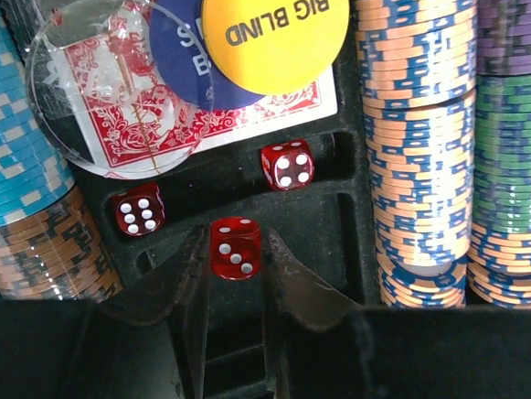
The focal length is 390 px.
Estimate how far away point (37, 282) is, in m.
0.131
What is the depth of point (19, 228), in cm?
12.3
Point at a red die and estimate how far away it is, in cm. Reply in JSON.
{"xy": [237, 238], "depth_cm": 13.1}
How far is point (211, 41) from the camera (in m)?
0.122
